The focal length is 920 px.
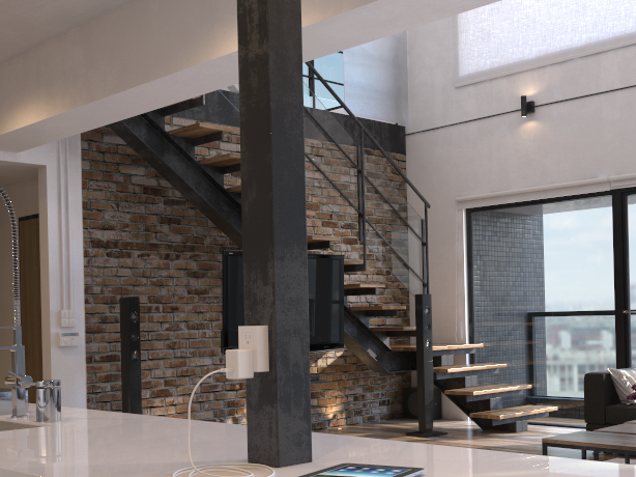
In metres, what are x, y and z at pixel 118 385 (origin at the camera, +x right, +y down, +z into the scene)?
(-1.51, 1.11, 6.91)

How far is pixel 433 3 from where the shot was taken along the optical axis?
143 inches

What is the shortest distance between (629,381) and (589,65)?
2.95 m

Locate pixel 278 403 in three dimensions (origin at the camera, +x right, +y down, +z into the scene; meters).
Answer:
(-0.08, 0.34, 1.88)

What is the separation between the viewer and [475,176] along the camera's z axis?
8.79 m

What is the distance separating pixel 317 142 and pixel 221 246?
1235 mm

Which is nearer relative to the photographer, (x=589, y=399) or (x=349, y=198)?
(x=589, y=399)

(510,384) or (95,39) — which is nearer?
(95,39)

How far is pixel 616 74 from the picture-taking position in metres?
7.80

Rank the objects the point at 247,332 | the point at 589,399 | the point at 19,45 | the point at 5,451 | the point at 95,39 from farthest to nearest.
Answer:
1. the point at 589,399
2. the point at 19,45
3. the point at 95,39
4. the point at 5,451
5. the point at 247,332

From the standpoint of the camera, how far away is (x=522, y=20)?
8.49 metres

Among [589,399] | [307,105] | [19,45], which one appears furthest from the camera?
[307,105]

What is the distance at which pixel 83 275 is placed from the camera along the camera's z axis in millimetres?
6795

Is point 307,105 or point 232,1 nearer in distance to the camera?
point 232,1

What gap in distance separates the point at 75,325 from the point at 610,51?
4908mm

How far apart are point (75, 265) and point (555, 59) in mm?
4502

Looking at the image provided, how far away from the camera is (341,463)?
1911 millimetres

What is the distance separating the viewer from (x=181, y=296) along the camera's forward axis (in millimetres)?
7378

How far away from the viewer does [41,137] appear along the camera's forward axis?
6.00 metres

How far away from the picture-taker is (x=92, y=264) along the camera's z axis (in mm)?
6851

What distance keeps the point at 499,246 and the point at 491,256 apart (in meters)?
0.14

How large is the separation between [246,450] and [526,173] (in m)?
6.66

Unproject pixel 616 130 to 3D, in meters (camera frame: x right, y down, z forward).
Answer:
(2.51, -0.90, 7.77)
